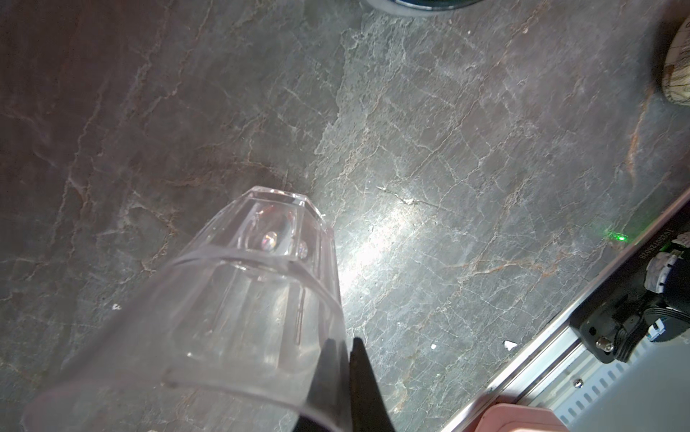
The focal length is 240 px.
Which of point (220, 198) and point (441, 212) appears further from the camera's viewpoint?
point (441, 212)

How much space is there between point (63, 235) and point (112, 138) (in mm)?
65

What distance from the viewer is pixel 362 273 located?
0.184 meters

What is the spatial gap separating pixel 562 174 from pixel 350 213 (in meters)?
0.172

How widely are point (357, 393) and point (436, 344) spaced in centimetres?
17.5

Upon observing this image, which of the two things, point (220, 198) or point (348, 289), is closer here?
point (220, 198)

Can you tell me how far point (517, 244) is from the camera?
20.1 cm

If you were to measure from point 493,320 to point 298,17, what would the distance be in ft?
0.863

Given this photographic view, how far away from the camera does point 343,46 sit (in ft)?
0.477

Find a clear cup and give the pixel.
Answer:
[257, 299]

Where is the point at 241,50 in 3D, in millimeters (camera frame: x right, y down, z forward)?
(-57, -86, 137)

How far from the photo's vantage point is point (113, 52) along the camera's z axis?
12.8 cm

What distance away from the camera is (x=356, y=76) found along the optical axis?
0.150 metres

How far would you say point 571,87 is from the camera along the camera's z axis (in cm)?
17.5

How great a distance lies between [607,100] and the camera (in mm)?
183

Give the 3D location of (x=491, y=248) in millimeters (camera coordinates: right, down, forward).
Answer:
(122, 26, 198)

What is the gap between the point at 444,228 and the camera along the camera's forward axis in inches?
7.33
